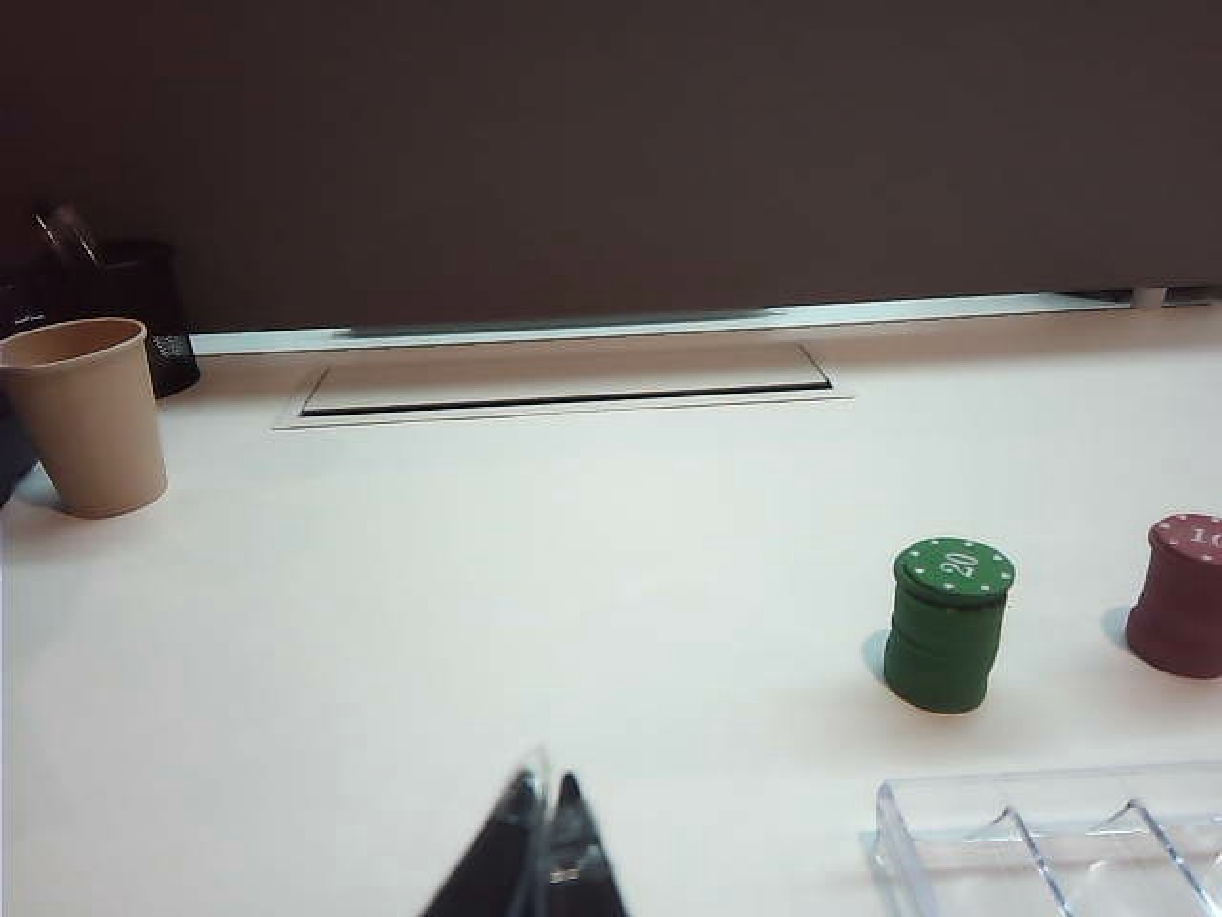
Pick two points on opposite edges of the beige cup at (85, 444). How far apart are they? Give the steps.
Real size ≈ 10.9 cm
Endpoints: (68, 321), (95, 516)
Apparent size = √((95 − 68)² + (516 − 321)²) = 197 px
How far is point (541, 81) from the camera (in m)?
0.614
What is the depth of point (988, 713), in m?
0.329
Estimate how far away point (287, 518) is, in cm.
47.4
